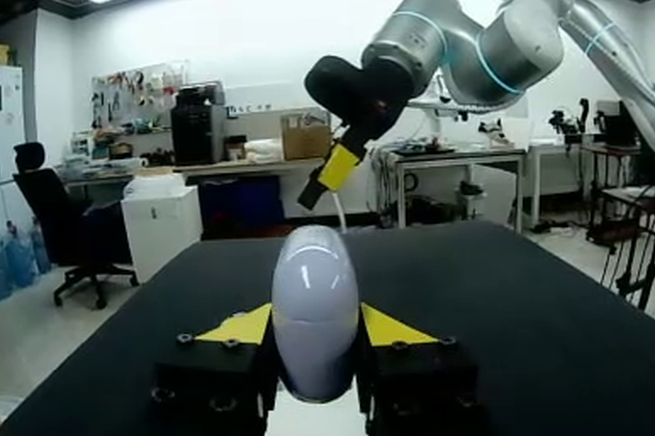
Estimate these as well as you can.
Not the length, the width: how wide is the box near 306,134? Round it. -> About 0.35 m across.
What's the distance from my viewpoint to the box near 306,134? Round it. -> That's 2.54 m.
